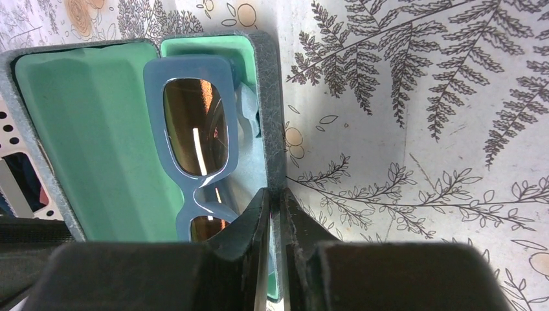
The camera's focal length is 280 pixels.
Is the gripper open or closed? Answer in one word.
Closed
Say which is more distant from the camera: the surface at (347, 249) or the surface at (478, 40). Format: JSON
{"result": "surface at (478, 40)"}
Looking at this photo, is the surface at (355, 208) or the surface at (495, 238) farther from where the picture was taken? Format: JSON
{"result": "surface at (355, 208)"}
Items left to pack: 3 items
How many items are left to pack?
There are 3 items left to pack.
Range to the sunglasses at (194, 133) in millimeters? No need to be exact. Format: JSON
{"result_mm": 139}
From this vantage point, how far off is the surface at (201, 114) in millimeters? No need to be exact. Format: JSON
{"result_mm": 135}
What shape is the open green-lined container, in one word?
Rectangular
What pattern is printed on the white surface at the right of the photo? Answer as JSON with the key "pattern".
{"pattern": "leafy branches"}
